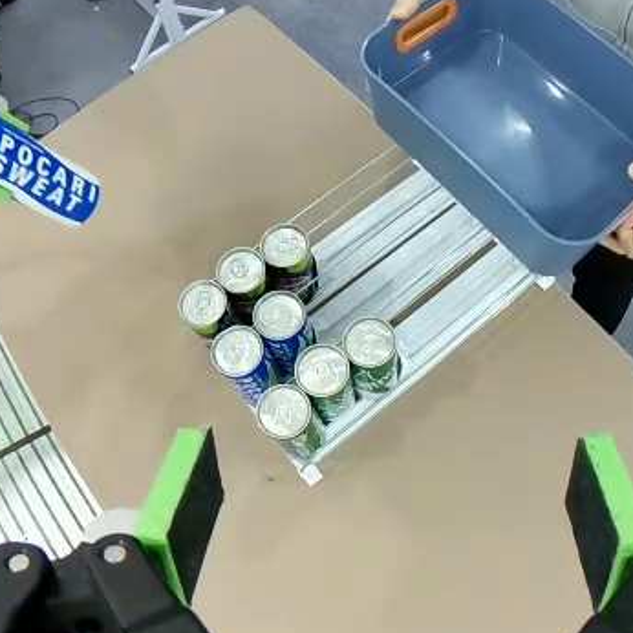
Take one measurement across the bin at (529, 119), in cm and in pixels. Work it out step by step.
True span ≈ 27.9 cm
Opposite edges: (419, 7), (629, 209)
Apparent span = √((629 − 419)² + (209 − 7)²) = 291 px
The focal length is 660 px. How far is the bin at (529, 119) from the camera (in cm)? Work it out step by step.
Distance = focal length × true span / apparent span = 660 × 27.9 / 291 = 63.3 cm
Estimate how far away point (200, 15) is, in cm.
211.0
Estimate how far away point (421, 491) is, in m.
0.69
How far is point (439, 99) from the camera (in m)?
0.67
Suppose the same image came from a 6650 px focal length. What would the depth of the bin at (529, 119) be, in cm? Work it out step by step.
Distance = focal length × true span / apparent span = 6650 × 27.9 / 291 = 637.6 cm
